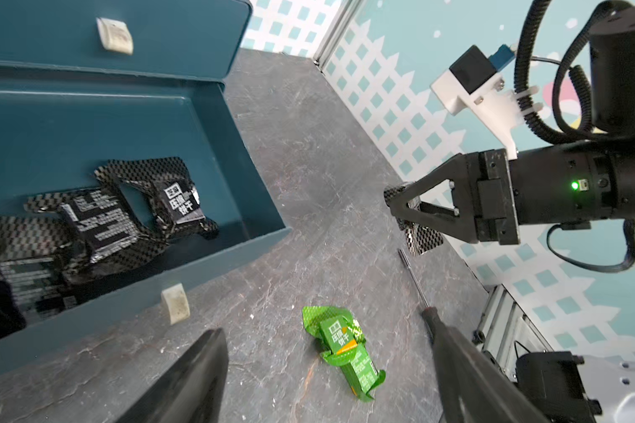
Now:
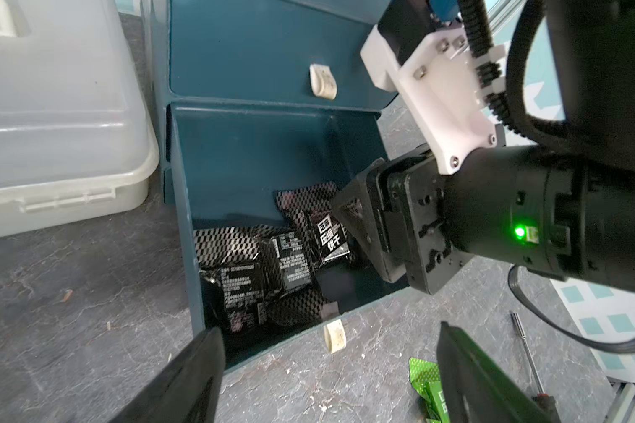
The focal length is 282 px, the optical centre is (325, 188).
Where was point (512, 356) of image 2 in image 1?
[401, 285]
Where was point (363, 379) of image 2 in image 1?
[253, 337]
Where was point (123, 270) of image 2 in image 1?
out of view
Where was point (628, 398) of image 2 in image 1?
[498, 296]
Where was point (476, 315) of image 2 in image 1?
[366, 258]
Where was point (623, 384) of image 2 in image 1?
[495, 287]
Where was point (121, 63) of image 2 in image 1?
out of view
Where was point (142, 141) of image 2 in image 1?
out of view
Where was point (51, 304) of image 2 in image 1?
out of view
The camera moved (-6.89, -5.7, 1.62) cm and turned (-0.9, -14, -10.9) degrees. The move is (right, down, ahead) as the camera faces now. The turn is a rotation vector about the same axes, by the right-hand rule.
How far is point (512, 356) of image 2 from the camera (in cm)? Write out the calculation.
In image 1: (401, 285)
Lens distortion: small, but non-square pixels can throw off triangulation
Estimated depth: about 41.6 cm
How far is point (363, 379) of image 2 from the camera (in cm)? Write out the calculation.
In image 1: (253, 337)
Lens distortion: small, but non-square pixels can throw off triangulation
Estimated depth: about 30.2 cm
